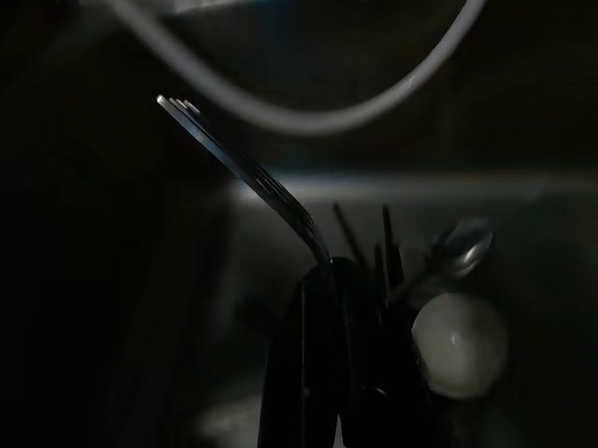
How far is the surface at column 493, row 359 away from the surface at column 145, row 21 (inches)?
Answer:
13.3 in.
the spoon at column 462, row 245 or the surface at column 145, row 21 nearer to camera
Answer:
The surface at column 145, row 21.
Let me know the depth of the surface at column 480, row 328. Measure in inches.
Answer:
10.6 in.
